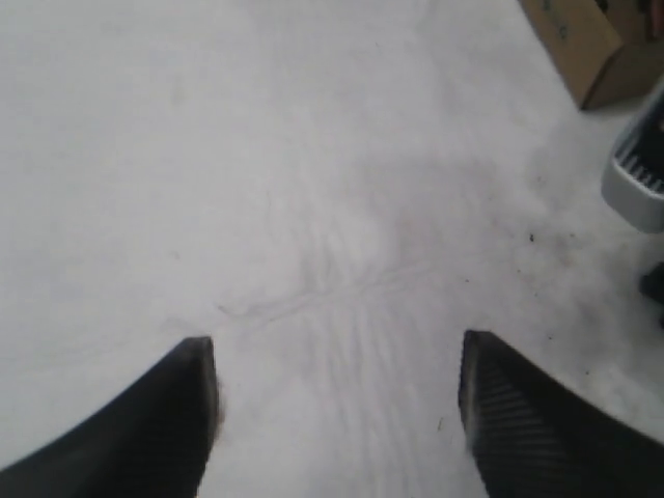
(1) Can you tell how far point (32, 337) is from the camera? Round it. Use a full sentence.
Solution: Point (32, 337) appears at a camera distance of 27cm.
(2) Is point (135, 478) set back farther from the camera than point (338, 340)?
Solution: nope
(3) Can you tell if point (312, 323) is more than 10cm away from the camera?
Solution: yep
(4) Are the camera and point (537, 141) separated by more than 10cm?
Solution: yep
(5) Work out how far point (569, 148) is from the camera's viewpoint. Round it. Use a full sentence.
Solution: From the lens, point (569, 148) is about 28cm away.
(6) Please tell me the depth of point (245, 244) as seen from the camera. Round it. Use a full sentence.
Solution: Point (245, 244) lies at roughly 28cm from the camera.
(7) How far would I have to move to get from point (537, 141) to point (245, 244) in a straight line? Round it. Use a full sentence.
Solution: Going straight from point (537, 141) to point (245, 244) covers 17cm.
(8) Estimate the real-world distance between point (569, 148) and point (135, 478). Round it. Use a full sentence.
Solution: Between point (569, 148) and point (135, 478), the distance is 27cm.
